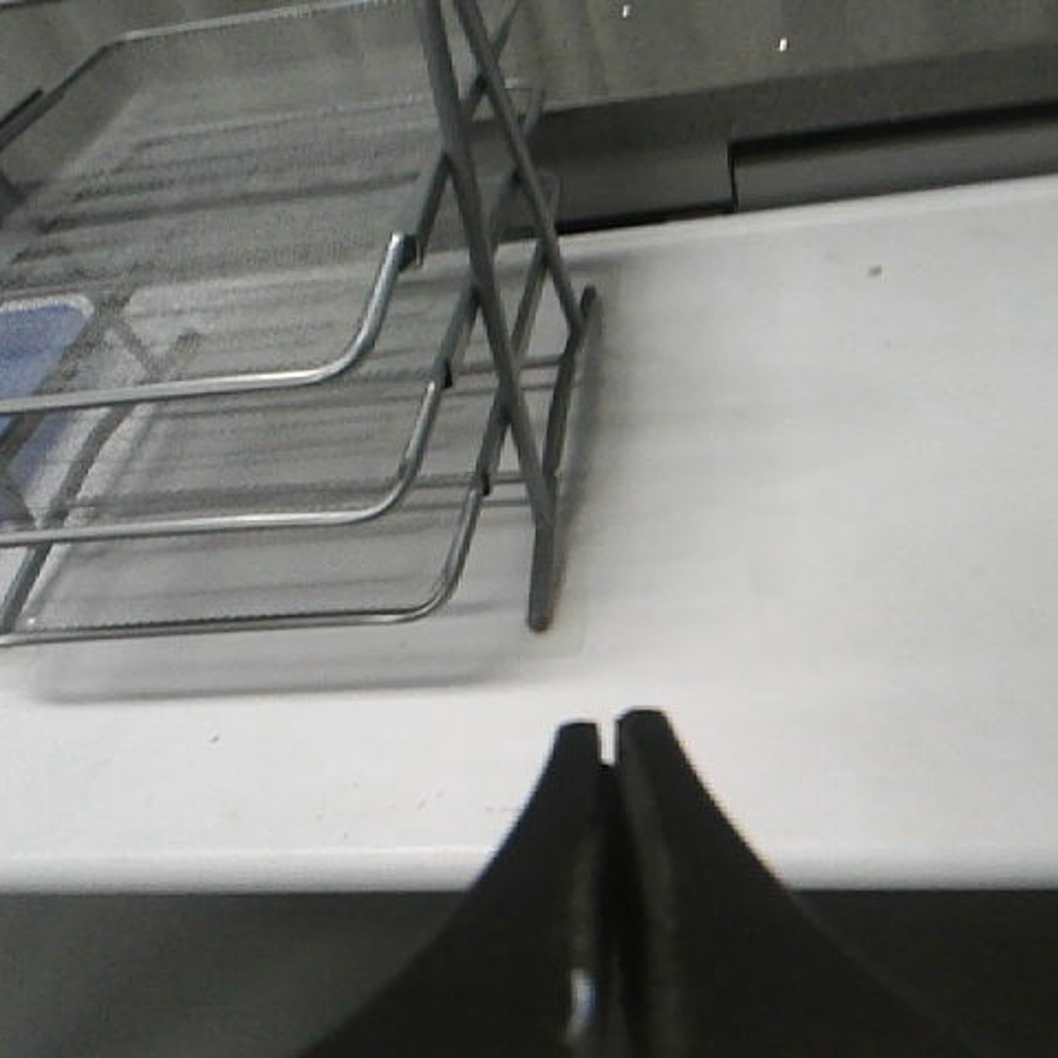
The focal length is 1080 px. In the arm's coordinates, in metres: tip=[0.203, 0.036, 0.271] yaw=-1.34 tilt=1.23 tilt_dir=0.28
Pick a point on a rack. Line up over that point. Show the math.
Rack: at (228, 353)
Where the gripper would land: below the image
Error right in the image ≈ -0.163 m
Error up in the image ≈ 0.285 m
Image right, in the arm's axes = (cos(yaw), sin(yaw)) = (cos(-1.34), sin(-1.34)) = (0.229, -0.973)
Image up, in the arm's axes = (-sin(yaw), cos(yaw)) = (0.973, 0.229)
Move = error right × image right + error up × image up = -0.163 × (0.229, -0.973) + 0.285 × (0.973, 0.229) = (0.240, 0.224) m
New position = tip + move = (0.203, 0.036) + (0.240, 0.224) = (0.443, 0.260) m
Length of the move = √(0.240² + 0.224²) = 0.328 m
Lined up before the move (within 0.02 m)? 0.328 ≥ 0.02, so no
